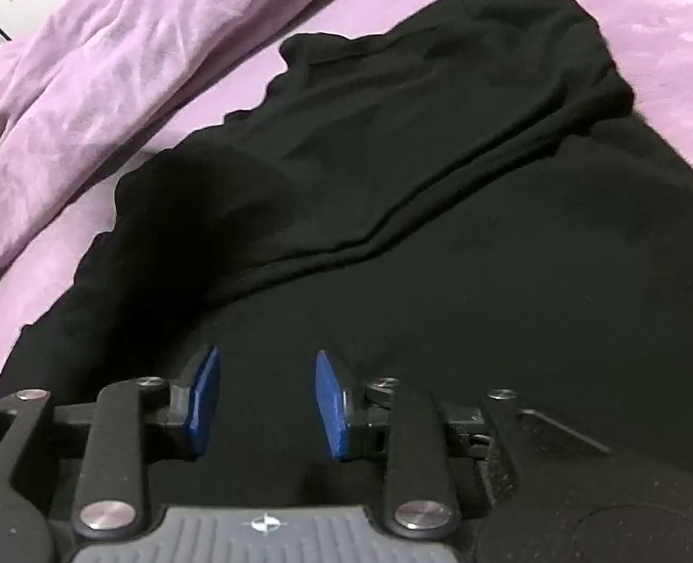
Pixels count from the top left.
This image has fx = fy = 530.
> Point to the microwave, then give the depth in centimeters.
I don't see any microwave in this image.
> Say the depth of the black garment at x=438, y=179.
about 24.4 cm
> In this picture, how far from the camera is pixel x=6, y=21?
about 178.4 cm
